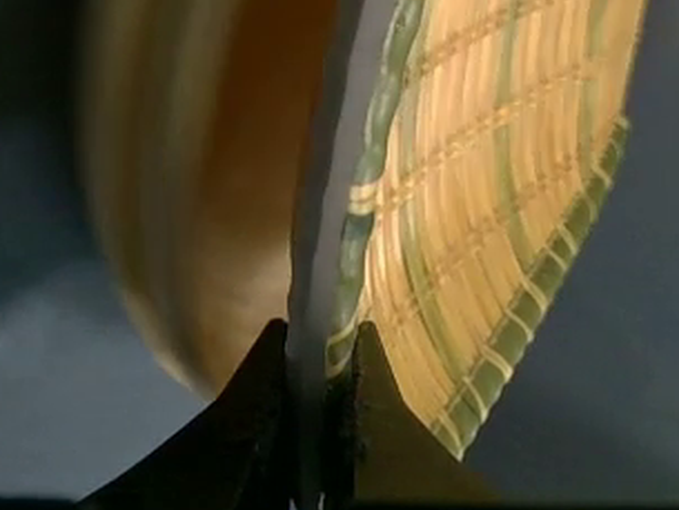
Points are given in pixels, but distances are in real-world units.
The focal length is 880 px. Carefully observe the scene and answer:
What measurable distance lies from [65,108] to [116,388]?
0.08 m

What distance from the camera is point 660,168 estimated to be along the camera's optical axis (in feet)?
1.03

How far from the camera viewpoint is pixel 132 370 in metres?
0.20

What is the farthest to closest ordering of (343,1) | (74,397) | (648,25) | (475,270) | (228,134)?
(648,25) > (475,270) > (74,397) > (228,134) > (343,1)

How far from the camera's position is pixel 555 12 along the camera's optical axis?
0.21 m

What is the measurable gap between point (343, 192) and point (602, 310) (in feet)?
0.94

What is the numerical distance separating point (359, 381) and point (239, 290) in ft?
0.17

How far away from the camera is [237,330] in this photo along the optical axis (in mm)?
161

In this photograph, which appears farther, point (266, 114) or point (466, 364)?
point (466, 364)

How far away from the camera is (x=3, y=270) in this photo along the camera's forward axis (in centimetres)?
15.6

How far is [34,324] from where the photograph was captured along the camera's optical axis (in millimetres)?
169

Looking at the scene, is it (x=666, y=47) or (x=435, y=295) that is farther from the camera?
(x=666, y=47)

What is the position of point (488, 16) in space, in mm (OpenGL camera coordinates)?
(31, 50, -182)

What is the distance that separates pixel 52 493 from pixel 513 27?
149 millimetres

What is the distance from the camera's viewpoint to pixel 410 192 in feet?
0.58

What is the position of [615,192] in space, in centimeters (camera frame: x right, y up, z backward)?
(10.5, 2.4, -33.0)

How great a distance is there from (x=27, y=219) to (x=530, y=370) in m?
0.28

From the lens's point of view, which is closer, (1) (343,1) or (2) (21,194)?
(1) (343,1)

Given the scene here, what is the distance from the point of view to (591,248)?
13.73 inches

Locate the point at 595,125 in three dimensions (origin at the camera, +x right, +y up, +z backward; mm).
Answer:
(77, 39, -260)

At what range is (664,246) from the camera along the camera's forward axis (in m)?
0.33

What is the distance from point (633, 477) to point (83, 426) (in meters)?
0.24

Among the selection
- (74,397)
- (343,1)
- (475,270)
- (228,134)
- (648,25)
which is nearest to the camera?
(343,1)
